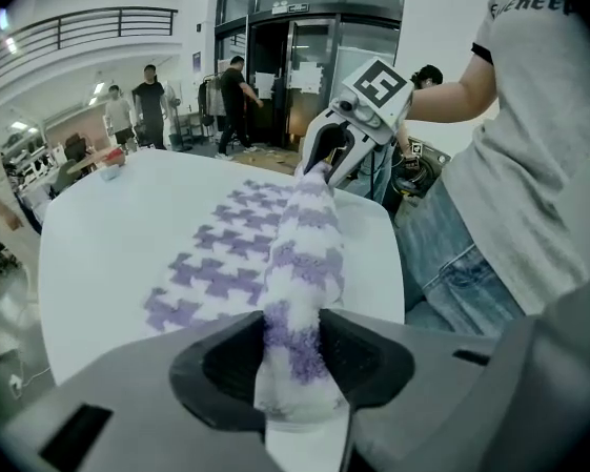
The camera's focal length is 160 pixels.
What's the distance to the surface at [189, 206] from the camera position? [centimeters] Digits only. 25.4
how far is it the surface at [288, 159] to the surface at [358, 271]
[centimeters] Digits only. 266.0
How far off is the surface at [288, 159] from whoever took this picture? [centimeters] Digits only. 249.8
